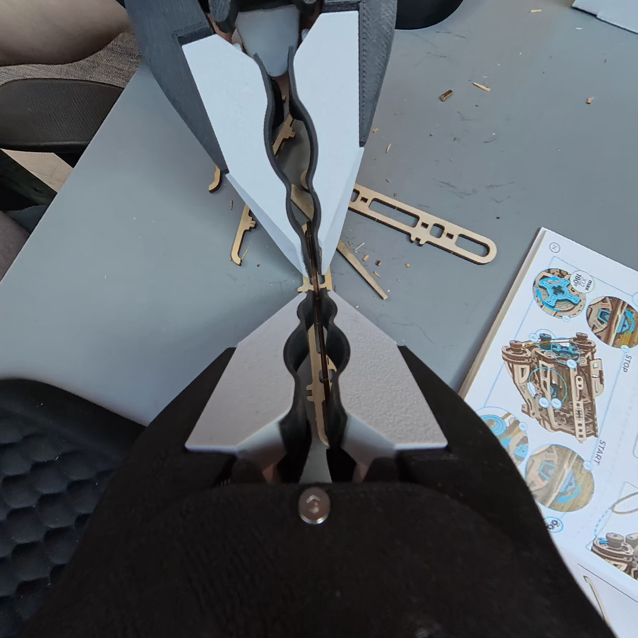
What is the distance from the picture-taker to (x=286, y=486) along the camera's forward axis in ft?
0.17

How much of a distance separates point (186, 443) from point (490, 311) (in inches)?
6.45

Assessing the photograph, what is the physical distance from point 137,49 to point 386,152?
66.79 inches

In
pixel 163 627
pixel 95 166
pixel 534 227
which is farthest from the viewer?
pixel 95 166

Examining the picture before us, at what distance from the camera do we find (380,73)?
10.3cm

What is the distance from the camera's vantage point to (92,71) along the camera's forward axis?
3.807 ft

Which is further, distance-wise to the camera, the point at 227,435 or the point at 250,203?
the point at 250,203

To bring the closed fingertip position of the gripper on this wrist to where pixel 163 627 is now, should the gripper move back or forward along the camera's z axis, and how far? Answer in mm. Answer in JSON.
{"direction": "back", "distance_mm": 116}

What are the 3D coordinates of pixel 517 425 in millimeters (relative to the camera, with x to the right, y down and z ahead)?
(100, 54, 135)

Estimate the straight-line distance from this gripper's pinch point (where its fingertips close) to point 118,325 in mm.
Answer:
123

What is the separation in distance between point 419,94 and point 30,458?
31.5 cm

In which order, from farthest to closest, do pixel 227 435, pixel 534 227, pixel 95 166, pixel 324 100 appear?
1. pixel 95 166
2. pixel 534 227
3. pixel 324 100
4. pixel 227 435

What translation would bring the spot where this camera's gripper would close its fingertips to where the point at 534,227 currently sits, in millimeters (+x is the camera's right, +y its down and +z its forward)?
(134, -43, 11)

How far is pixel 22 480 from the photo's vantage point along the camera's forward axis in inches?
5.13

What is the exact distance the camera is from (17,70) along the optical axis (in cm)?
112.5

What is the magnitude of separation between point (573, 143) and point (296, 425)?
0.806ft

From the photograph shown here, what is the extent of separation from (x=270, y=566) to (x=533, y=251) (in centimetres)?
19.6

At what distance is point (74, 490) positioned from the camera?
12.8cm

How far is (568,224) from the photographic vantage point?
0.537ft

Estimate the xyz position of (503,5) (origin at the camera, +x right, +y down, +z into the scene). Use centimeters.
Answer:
(13.8, -23.4, 20.0)

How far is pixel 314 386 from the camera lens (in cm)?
14.9

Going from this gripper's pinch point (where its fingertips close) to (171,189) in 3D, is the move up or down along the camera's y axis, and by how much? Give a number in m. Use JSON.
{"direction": "up", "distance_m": 0.075}

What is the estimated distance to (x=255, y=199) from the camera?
0.12 metres

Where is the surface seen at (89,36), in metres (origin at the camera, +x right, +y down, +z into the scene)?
(-0.180, -0.222, 0.210)

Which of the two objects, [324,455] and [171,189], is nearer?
[324,455]

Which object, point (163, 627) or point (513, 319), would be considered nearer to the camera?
point (163, 627)

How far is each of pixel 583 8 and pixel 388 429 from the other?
330mm
